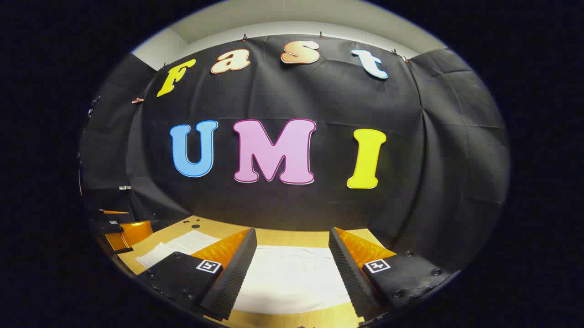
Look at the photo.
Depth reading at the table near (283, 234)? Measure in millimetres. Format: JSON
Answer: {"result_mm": 654}
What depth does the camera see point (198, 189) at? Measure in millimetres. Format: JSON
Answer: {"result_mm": 640}
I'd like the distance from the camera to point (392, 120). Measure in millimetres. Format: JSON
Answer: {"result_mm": 574}
